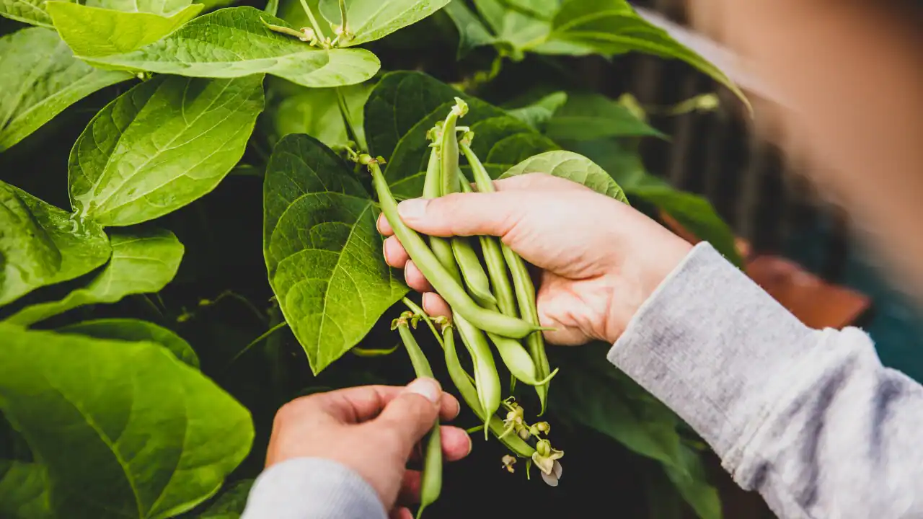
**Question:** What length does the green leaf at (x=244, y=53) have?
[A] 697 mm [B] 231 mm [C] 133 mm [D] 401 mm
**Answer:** [C]

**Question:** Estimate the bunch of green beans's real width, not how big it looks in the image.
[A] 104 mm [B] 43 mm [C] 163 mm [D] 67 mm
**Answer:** [D]

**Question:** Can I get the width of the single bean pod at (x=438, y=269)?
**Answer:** 9 mm

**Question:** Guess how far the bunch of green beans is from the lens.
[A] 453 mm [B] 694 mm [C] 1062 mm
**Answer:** [A]

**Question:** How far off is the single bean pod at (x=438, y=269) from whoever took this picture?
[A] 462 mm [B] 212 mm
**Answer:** [A]

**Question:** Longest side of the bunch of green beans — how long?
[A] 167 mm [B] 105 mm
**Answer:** [A]

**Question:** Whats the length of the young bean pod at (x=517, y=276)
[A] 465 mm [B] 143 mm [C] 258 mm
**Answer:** [B]

